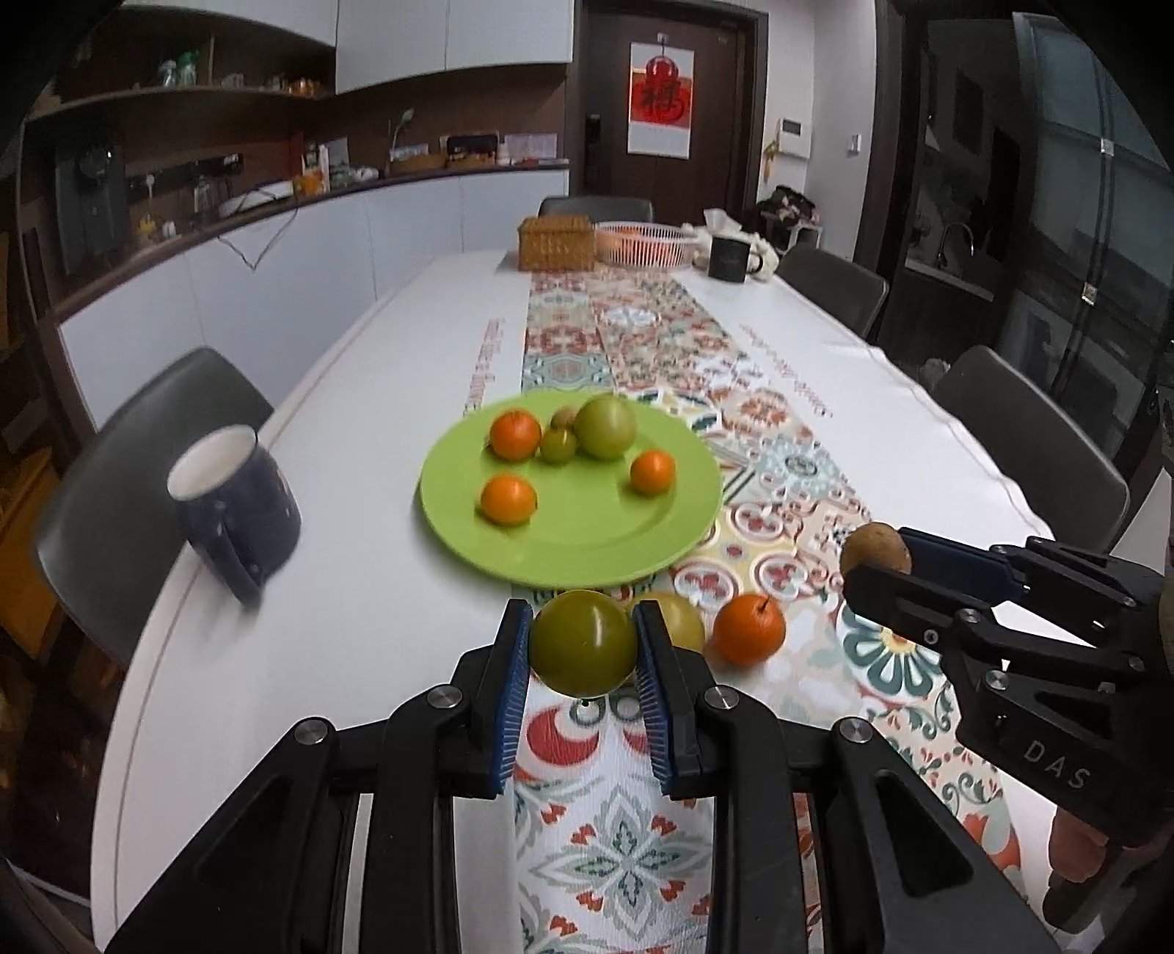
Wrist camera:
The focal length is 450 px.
Query: To push the brown kiwi-like fruit near 878,544 away from the large yellow-green fruit near 605,422, which side of the brown kiwi-like fruit near 878,544 does my hand go on, left or right, from the camera's view?
A. right
B. left
Result: B
Query: If a pointer moved straight across the picture from left to right, would it pass the brown kiwi-like fruit near 878,544 before the black mug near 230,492?
A. yes
B. no
Result: B
Query: Scanning sideways across the image, starting from which edge, right or left, would the black mug turn up sooner?
A. left
B. right
Result: A
Query: Moving the black mug and the large yellow-green fruit near 605,422 only sideways so that one eclipses the other as seen from the camera, which does the eclipsing, the black mug or the large yellow-green fruit near 605,422?
A. the large yellow-green fruit
B. the black mug
Result: B
